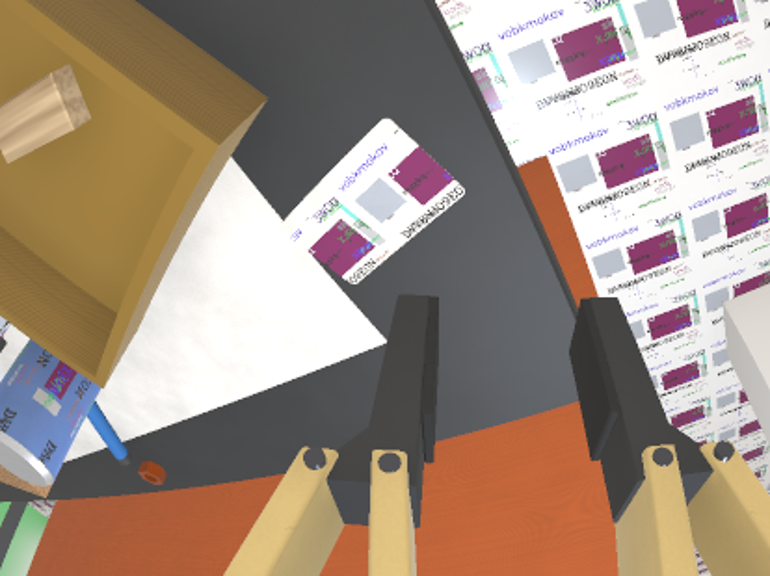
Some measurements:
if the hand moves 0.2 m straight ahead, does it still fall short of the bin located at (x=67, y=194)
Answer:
no
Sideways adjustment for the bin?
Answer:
left 0.247 m
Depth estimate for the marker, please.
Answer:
roughly 0.368 m
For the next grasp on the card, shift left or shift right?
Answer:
left
